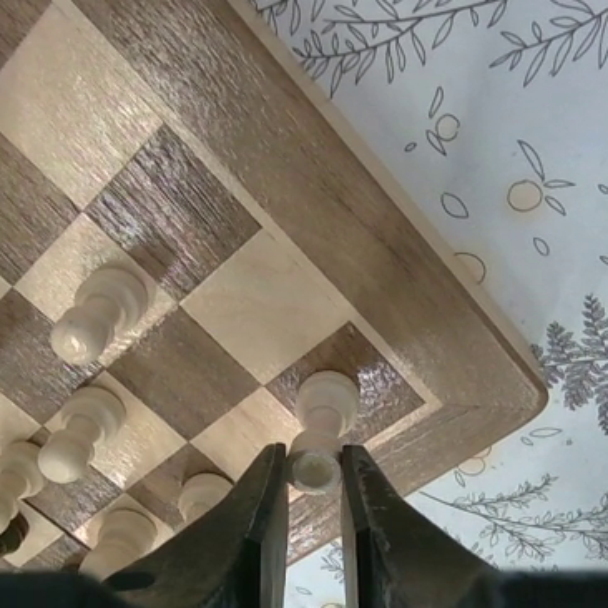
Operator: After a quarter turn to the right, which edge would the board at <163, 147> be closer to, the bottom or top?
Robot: top
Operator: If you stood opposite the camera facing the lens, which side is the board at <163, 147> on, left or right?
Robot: right
